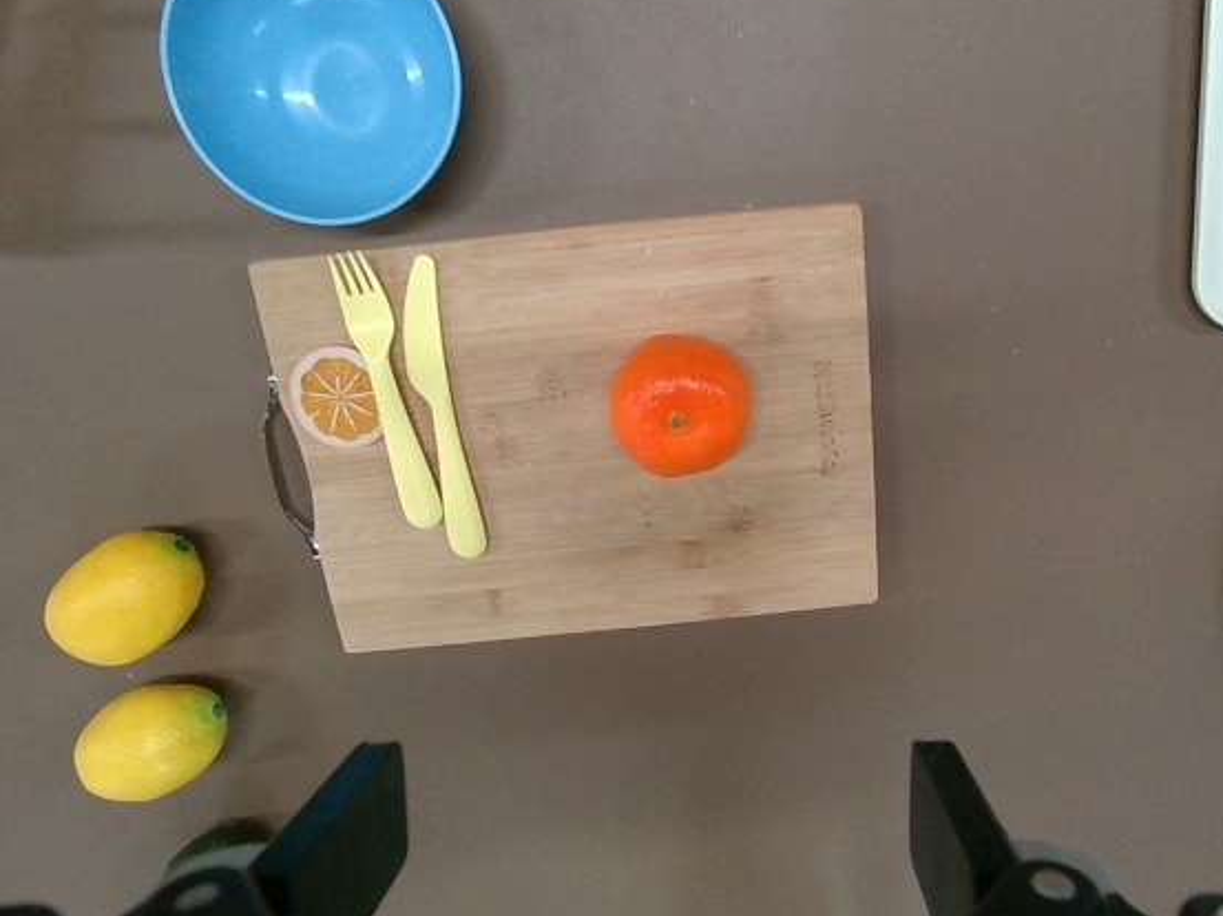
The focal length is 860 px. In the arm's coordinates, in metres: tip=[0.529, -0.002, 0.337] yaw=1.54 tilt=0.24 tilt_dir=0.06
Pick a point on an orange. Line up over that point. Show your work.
Orange: pixel (680, 394)
Where the gripper would land: (681, 387)
Offset right in the image ≈ -0.001 m
Offset up in the image ≈ -0.003 m
Image right, in the arm's axes = (cos(yaw), sin(yaw)) = (cos(1.54), sin(1.54)) = (0.031, 1.000)
Image up, in the arm's axes = (-sin(yaw), cos(yaw)) = (-1.000, 0.031)
Move = offset right × image right + offset up × image up = -0.001 × (0.031, 1.000) + (-0.003) × (-1.000, 0.031) = (0.003, -0.001) m
Goal = tip + move = (0.529, -0.002) + (0.003, -0.001) = (0.532, -0.003) m
Length of the move = √(0.003² + (-0.001)²) = 0.003 m
Already lined up (within 0.02 m)? 0.003 < 0.02, so yes
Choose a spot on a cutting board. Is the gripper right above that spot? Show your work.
Cutting board: pixel (602, 547)
Where the gripper would land: (681, 387)
Offset right in the image ≈ -0.051 m
Offset up in the image ≈ -0.111 m
Image right, in the arm's axes = (cos(yaw), sin(yaw)) = (cos(1.54), sin(1.54)) = (0.031, 1.000)
Image up, in the arm's axes = (-sin(yaw), cos(yaw)) = (-1.000, 0.031)
Move = offset right × image right + offset up × image up = -0.051 × (0.031, 1.000) + (-0.111) × (-1.000, 0.031) = (0.109, -0.054) m
Goal = tip + move = (0.529, -0.002) + (0.109, -0.054) = (0.638, -0.056) m
Length of the move = √(0.109² + (-0.054)²) = 0.122 m
Lined up (within 0.02 m)? 0.122 ≥ 0.02, so no
